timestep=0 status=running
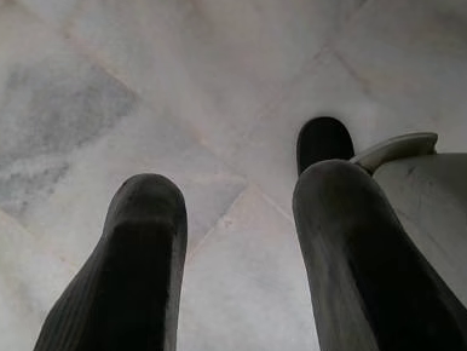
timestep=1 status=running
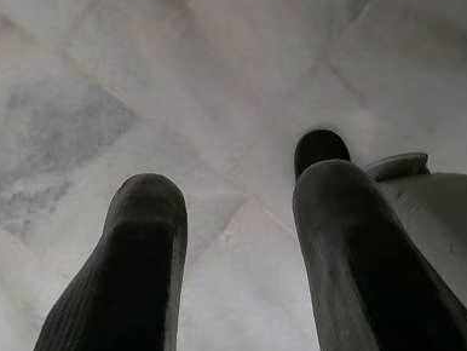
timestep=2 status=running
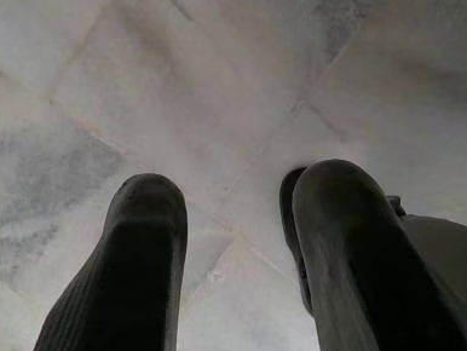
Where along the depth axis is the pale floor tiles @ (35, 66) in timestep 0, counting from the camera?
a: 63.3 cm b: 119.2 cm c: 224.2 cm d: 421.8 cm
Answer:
a
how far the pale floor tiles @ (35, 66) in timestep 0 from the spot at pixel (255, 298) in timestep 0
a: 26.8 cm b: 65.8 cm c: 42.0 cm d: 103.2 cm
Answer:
c
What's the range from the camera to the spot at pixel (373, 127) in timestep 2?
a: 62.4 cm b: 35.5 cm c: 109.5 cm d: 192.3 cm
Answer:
a
